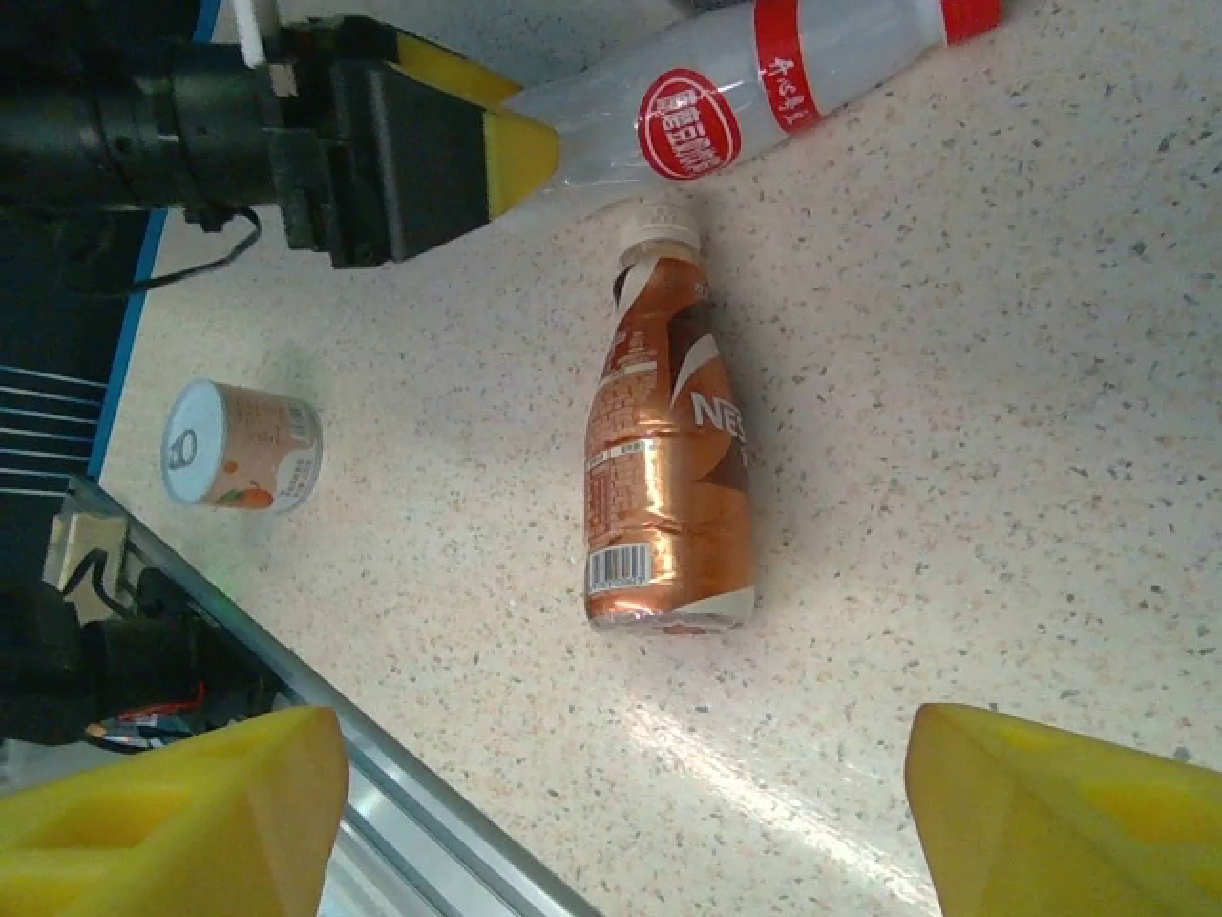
Prompt: Check whether the width of the copper-brown bottle is under 130 millimetres.
Response: Yep

Prompt: How far back from the lens is the copper-brown bottle?
Response: The camera is 241 millimetres from the copper-brown bottle.

